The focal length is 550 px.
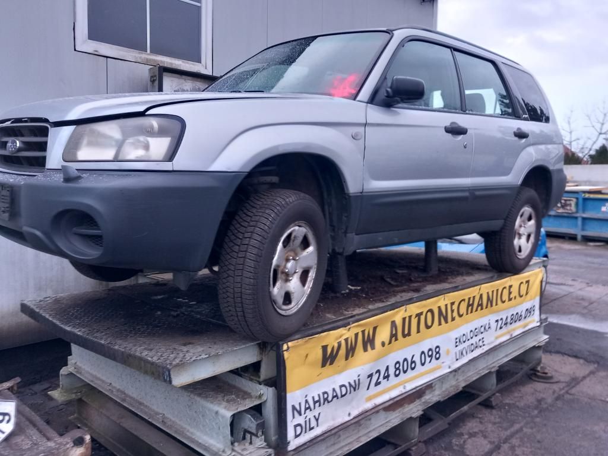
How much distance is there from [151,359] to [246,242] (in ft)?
1.92

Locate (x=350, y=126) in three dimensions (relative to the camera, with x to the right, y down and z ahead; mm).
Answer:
(231, -501, 2742)

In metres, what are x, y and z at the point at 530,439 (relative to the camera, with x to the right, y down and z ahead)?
(1.46, 1.37, 3.57)

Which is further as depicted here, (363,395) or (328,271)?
(328,271)

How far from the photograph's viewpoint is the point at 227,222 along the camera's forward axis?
2.53 meters

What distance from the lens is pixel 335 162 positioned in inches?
104

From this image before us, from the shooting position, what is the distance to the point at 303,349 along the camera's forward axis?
96.6 inches

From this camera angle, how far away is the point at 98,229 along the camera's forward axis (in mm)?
2115

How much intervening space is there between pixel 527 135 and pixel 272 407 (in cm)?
289

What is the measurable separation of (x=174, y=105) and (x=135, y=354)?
39.2 inches

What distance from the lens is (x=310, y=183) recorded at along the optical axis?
2.84 metres

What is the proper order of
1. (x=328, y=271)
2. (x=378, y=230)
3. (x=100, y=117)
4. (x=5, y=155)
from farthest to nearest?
(x=328, y=271) > (x=378, y=230) > (x=5, y=155) > (x=100, y=117)

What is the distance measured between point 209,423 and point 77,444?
51 centimetres

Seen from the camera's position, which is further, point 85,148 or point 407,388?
point 407,388

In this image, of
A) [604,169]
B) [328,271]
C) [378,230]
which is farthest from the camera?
[604,169]

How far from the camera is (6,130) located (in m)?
2.61

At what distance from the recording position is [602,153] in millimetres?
25875

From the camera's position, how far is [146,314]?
2.79 meters

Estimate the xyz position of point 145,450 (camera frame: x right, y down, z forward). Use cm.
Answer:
(-76, 106, 264)

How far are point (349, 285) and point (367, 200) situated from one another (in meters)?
0.87

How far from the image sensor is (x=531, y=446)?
3.48 m

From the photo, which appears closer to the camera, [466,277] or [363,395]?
[363,395]

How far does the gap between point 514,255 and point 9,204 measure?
11.2ft
